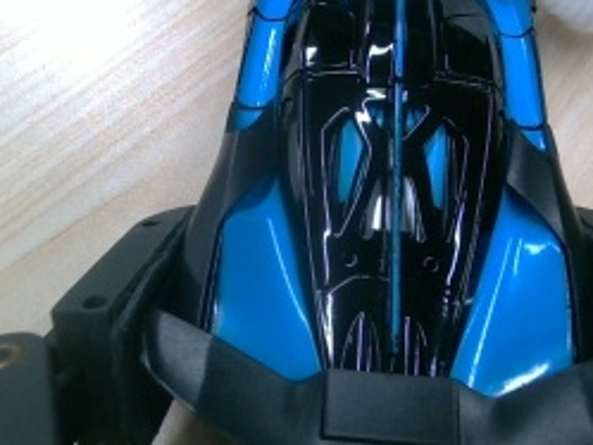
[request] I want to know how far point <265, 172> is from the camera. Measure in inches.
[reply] 3.1
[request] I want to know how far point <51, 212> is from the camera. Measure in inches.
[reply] 4.7
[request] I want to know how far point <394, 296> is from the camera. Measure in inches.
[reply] 2.6
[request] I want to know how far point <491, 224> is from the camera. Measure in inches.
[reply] 2.8
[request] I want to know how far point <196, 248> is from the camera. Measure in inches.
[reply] 3.0
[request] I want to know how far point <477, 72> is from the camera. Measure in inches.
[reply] 3.1
